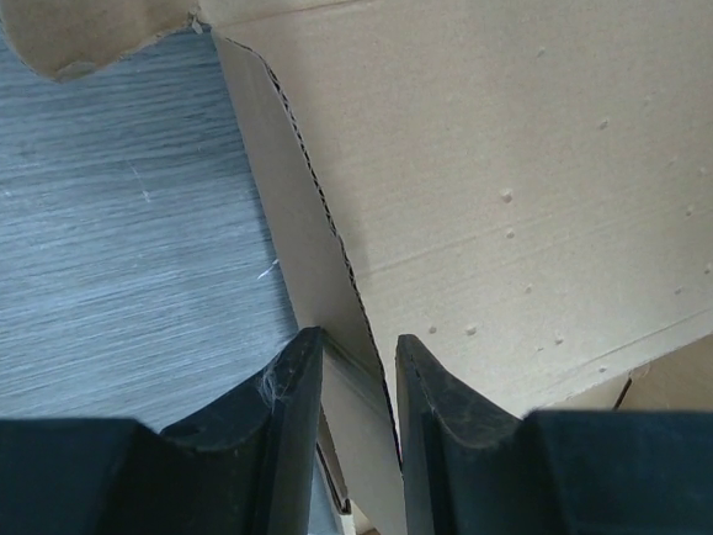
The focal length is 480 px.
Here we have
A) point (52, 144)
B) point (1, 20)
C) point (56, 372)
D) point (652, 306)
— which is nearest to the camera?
point (1, 20)

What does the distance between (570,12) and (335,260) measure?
12.4 cm

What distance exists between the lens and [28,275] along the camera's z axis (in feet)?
0.55

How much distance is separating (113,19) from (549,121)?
5.75 inches

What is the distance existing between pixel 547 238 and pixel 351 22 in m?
0.11

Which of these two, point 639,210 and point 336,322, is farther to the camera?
point 639,210

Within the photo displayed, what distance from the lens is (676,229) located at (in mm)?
220

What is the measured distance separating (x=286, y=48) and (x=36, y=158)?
0.08 meters

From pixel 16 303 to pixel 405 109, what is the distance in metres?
0.15

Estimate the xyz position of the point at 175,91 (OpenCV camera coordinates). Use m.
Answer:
(-0.056, -0.054, 0.149)

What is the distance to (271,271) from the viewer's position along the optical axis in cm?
20.1

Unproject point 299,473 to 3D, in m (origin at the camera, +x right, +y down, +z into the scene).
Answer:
(-0.011, 0.041, 0.095)

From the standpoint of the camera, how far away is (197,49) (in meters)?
0.14

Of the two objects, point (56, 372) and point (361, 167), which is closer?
point (361, 167)

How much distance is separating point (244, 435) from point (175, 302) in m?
0.14

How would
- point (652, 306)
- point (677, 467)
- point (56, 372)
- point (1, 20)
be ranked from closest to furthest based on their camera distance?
point (677, 467)
point (1, 20)
point (56, 372)
point (652, 306)

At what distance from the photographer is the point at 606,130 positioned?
18.9cm

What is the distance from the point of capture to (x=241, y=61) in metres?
0.14

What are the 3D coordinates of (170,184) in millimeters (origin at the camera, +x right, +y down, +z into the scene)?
(-64, -28, 165)

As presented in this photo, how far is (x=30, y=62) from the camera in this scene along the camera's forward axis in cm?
12.6

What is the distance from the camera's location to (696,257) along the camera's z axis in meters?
0.23

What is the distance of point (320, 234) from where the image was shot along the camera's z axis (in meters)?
0.14

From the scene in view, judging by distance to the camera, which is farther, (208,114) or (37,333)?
(37,333)
